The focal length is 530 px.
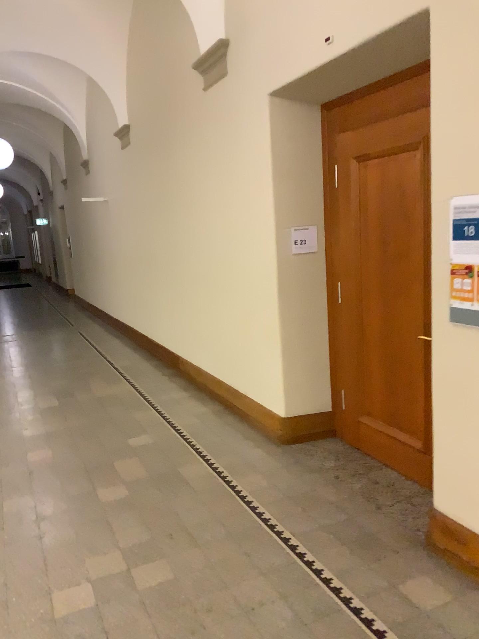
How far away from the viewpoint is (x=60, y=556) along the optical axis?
116 inches

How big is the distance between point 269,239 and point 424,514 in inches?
85.3

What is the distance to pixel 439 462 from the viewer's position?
2691 millimetres

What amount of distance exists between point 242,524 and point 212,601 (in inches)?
26.1

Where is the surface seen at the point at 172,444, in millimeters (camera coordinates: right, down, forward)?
(-550, 1092, 4383)

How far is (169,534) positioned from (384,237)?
2307mm

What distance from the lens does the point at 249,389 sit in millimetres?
4750

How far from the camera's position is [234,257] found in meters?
4.69

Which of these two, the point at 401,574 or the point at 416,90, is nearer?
the point at 401,574

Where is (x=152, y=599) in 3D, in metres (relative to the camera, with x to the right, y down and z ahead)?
(-0.42, 1.39, 2.56)

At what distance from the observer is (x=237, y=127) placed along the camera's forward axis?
14.2 feet

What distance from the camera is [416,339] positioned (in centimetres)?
333

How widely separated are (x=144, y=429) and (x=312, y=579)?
243 cm

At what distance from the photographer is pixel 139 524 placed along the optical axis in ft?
10.6

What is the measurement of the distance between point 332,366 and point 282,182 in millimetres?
1520

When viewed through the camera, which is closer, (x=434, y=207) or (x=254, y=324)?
(x=434, y=207)

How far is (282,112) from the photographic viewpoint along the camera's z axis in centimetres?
389

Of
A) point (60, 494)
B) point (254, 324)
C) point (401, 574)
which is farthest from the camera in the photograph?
point (254, 324)

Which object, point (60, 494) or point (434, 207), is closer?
point (434, 207)

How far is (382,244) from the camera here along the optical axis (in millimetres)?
3561

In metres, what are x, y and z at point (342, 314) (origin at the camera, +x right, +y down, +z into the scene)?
(0.80, 0.02, 4.08)

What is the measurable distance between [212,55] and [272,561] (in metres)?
4.03

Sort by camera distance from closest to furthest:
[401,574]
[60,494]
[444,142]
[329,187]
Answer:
[444,142] → [401,574] → [60,494] → [329,187]
